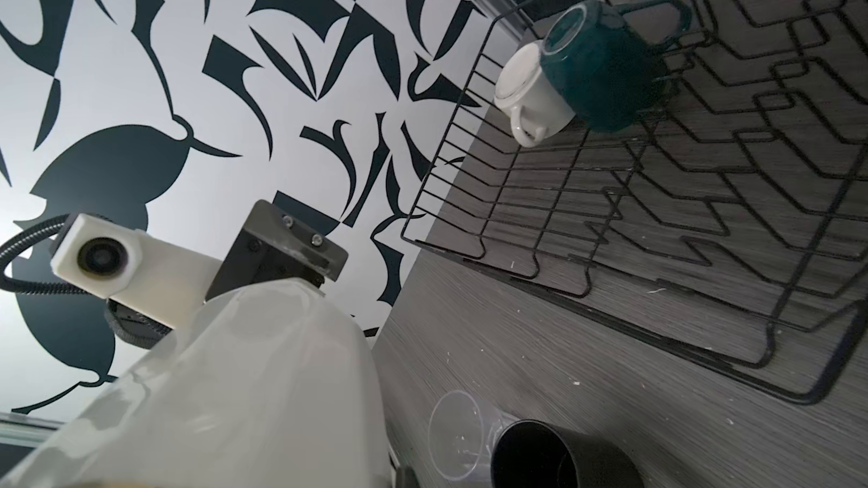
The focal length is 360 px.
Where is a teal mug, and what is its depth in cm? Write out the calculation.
Position in the image: (604, 67)
Endpoints: (582, 2), (662, 96)
Size in the image = sqrt((662 - 582)^2 + (96 - 2)^2) = 123 px
Physical size ≈ 12.1 cm
Depth = focal length * physical size / size in the image = 360 * 12.1 / 123 = 35.4 cm
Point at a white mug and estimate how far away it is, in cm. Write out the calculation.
Position in the image: (529, 100)
Endpoints: (510, 59), (548, 136)
Size in the image = sqrt((548 - 510)^2 + (136 - 59)^2) = 86 px
Physical size ≈ 10.3 cm
Depth = focal length * physical size / size in the image = 360 * 10.3 / 86 = 43.1 cm
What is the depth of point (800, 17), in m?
0.310
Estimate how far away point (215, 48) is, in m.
0.556
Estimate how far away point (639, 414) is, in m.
0.319
